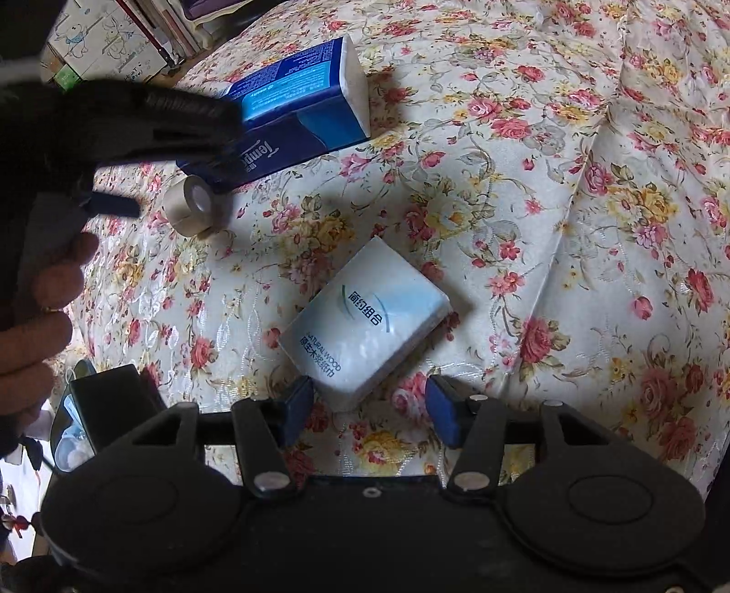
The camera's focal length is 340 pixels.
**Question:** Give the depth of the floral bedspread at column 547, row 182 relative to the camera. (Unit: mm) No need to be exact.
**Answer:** Its depth is about 172 millimeters.

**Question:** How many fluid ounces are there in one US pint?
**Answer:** There are 16 US fluid ounces in one US pint.

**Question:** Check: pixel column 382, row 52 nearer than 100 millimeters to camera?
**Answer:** No

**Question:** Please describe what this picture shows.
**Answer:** The picture shows a white tissue pack, a blue tissue pack and a small beige roll on a floral fabric, with a black gripper in the foreground and part of a hand at the left.

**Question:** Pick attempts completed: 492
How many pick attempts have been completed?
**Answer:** 492 pick attempts

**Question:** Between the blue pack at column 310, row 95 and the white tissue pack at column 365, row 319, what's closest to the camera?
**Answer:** The white tissue pack, I think.

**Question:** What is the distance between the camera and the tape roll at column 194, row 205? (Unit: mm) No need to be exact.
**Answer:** I'd estimate 230 millimeters.

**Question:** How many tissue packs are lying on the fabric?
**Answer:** Two tissue packs

